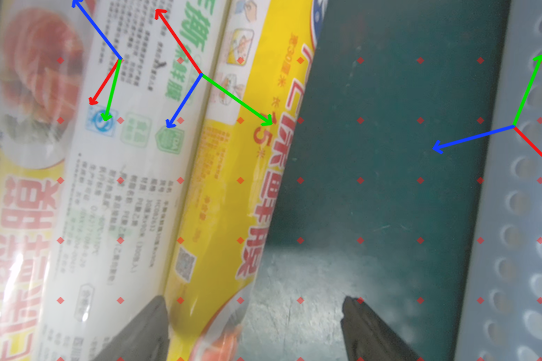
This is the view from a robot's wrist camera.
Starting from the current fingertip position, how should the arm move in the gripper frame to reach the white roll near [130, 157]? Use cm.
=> Travel 4.4 cm to the left, 5.8 cm up and 1.2 cm forward.
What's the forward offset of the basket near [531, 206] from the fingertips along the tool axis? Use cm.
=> About 2.2 cm, forward only.
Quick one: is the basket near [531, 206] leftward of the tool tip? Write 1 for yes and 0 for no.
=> 0
